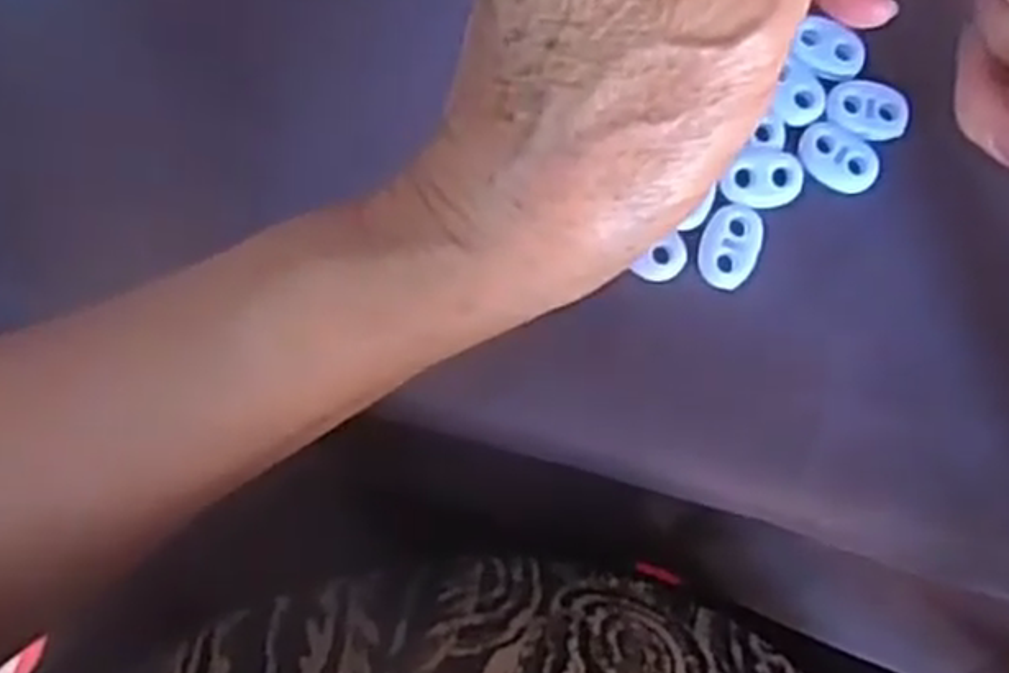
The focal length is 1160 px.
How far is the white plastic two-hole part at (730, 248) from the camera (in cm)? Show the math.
Edges: (727, 203), (727, 291)
Physical size: about 2.3 cm
Size in pixels = 291 - 203 = 88 px
Depth = focal length * physical size / size in pixels = 1160 * 2.3 / 88 = 30.3 cm
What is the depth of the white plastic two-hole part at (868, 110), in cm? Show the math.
Edges: (826, 110), (910, 110)
Physical size: about 2.3 cm
Size in pixels = 910 - 826 = 84 px
Depth = focal length * physical size / size in pixels = 1160 * 2.3 / 84 = 31.8 cm
